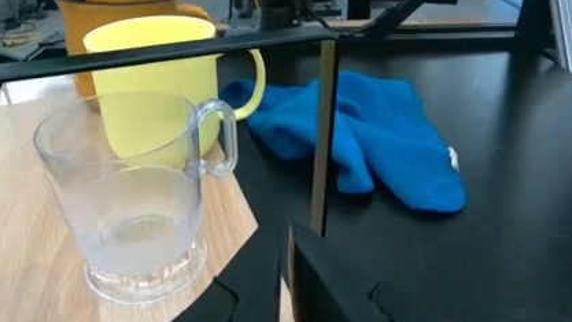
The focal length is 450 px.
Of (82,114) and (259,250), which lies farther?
(82,114)

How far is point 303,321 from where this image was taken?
0.09 m

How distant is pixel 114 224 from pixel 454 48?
0.60 meters

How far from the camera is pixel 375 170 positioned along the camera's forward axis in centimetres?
38.0

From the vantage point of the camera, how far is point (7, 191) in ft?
0.99

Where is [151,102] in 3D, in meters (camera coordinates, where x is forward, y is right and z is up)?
(0.225, -0.070, 0.031)

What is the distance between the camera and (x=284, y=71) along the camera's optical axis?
1.997ft

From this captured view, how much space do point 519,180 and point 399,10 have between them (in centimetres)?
37.3

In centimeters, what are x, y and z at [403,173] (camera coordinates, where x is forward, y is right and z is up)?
(37.4, 9.5, -1.0)

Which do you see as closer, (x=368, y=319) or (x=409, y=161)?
(x=368, y=319)

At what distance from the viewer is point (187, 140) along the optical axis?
0.20 metres

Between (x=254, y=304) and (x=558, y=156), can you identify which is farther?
(x=558, y=156)

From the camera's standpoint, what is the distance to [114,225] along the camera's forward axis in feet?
0.64

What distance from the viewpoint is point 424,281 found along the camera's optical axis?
0.953ft

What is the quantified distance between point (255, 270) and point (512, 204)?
0.33m

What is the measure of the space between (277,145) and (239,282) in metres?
0.34

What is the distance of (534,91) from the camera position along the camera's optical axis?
21.00 inches

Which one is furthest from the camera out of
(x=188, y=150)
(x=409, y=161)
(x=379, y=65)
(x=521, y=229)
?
(x=379, y=65)

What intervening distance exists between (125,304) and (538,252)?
267 millimetres

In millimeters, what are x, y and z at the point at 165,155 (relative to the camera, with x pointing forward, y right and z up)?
(192, -53, 2)

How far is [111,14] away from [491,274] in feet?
1.18

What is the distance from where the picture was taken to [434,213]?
0.35 meters

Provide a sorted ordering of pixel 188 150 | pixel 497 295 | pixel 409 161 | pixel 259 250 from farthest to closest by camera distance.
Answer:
pixel 409 161 → pixel 497 295 → pixel 188 150 → pixel 259 250
